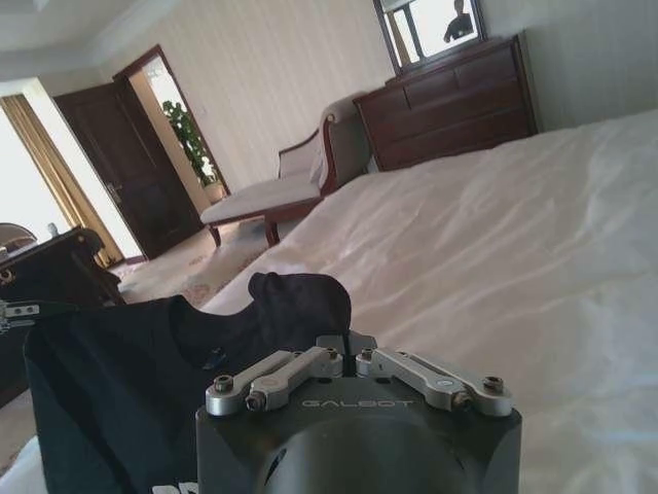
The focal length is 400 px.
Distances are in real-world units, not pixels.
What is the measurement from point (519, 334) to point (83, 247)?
3.415m

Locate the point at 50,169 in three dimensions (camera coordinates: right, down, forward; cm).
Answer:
(-324.7, -95.7, 473.1)

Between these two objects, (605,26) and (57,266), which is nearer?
(605,26)

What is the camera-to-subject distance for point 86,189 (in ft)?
15.434

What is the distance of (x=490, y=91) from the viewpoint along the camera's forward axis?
256.2cm

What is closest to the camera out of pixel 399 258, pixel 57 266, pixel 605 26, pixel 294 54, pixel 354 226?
pixel 399 258

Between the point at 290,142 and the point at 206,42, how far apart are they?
1.255 meters

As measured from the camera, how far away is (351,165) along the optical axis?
10.735 ft

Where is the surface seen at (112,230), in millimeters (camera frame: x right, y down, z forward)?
(-2591, -243, 4894)

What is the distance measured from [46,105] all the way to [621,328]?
17.406 feet

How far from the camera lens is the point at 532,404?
0.435 metres

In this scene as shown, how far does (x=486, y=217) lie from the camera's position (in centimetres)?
86.9

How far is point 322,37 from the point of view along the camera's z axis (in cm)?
335.1

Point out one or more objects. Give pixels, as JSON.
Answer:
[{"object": "shirt", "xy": [135, 382]}]

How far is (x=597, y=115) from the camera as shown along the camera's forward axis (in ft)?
8.971

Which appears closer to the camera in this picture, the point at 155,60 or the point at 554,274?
the point at 554,274

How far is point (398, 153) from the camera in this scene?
3.052 meters

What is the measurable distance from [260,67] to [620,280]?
12.437ft
